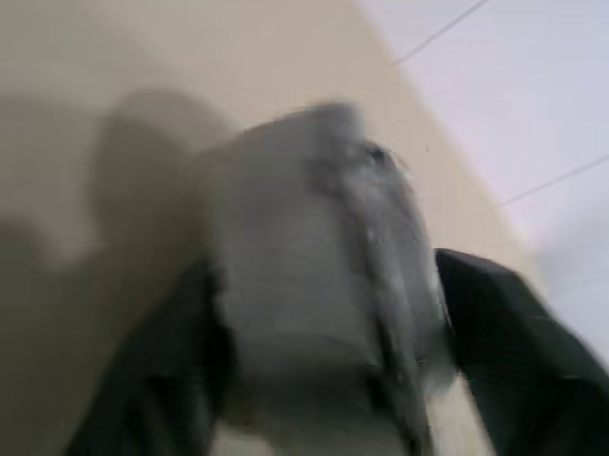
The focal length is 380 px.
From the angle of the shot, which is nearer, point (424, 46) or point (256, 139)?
point (256, 139)

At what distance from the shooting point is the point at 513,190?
644mm

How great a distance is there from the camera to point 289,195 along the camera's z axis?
0.227ft

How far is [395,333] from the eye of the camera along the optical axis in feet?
0.21

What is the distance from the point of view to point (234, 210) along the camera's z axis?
0.07 m

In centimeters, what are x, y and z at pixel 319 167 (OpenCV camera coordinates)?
(0.3, -1.2, 7.1)

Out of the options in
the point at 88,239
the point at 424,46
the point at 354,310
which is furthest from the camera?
the point at 424,46

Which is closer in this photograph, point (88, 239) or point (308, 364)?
point (308, 364)

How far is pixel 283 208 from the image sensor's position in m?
0.07

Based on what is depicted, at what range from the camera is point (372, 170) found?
7.4cm

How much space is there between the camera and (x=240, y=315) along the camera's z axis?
0.07 m

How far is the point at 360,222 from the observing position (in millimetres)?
66

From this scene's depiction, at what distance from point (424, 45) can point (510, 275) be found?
49.5 centimetres

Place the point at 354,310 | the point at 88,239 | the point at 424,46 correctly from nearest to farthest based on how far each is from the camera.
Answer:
the point at 354,310, the point at 88,239, the point at 424,46

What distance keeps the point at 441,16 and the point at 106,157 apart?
49.2 centimetres

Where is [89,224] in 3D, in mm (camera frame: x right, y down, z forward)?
(-51, -1, 87)

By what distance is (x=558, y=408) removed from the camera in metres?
0.06

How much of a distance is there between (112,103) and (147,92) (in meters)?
0.01

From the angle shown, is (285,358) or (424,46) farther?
(424,46)

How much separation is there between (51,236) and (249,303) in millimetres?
49

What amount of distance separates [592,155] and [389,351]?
0.70 meters

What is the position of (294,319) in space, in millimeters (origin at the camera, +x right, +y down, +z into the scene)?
(-2, 16, 64)
